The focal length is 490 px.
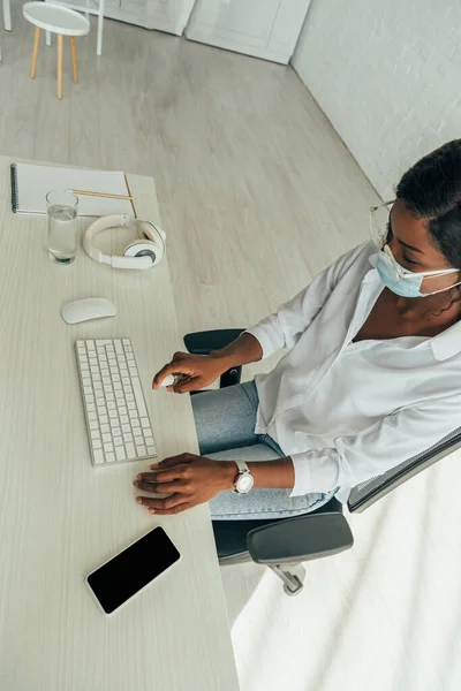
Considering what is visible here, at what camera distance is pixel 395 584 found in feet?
5.30

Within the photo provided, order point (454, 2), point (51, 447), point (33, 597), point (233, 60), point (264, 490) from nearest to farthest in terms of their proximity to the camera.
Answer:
point (33, 597) → point (51, 447) → point (264, 490) → point (454, 2) → point (233, 60)

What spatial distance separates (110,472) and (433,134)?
306 centimetres

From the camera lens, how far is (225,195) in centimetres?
297

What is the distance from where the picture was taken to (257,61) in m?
4.61

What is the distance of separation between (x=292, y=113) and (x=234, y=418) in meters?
3.59

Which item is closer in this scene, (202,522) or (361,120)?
(202,522)

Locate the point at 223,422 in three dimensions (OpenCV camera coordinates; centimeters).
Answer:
(-2, 19, 118)

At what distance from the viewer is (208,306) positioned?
228 cm

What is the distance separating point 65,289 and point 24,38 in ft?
11.5

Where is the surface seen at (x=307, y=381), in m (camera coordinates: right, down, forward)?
(0.18, 0.08, 1.11)

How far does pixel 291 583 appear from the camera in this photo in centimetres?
127

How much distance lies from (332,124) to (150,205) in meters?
3.25

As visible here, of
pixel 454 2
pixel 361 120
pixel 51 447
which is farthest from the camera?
pixel 361 120

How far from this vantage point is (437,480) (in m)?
1.96

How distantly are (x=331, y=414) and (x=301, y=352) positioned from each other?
19 cm

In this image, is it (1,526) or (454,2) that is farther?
(454,2)

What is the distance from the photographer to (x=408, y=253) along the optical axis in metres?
0.88

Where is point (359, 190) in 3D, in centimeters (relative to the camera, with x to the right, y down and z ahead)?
(92, -111, 347)

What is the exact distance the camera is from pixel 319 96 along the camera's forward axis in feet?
13.9

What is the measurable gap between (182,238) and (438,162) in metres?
1.87

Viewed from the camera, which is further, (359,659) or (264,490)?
(359,659)

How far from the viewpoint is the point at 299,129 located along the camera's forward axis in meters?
3.88
